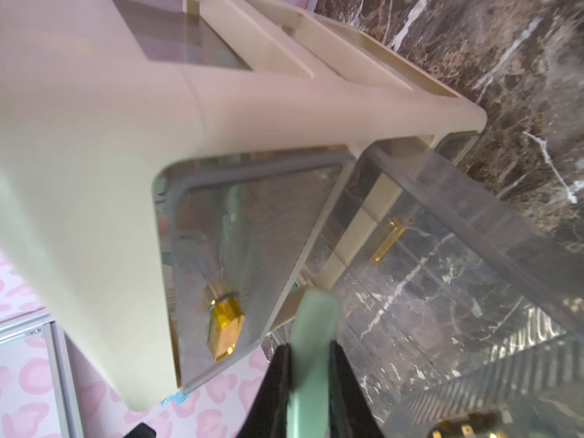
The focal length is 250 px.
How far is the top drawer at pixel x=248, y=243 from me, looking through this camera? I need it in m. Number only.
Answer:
0.095
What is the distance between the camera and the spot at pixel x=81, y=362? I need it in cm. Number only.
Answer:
58.1
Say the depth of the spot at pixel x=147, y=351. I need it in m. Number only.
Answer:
0.117
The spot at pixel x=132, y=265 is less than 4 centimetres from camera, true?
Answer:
no
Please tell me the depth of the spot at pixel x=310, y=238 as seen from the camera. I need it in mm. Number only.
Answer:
126
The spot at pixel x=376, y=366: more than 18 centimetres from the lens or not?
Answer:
yes
